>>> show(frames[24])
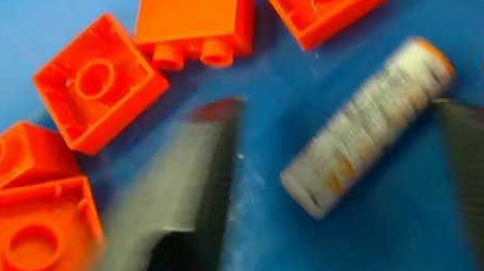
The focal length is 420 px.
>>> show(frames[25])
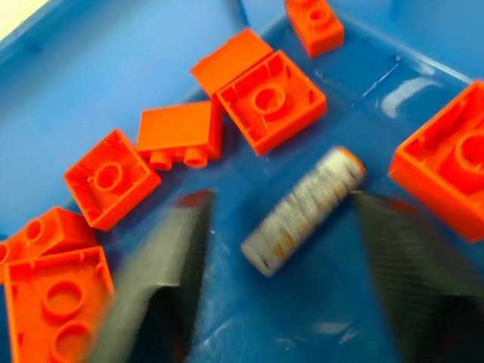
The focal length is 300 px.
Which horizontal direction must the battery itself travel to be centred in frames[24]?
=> Left.
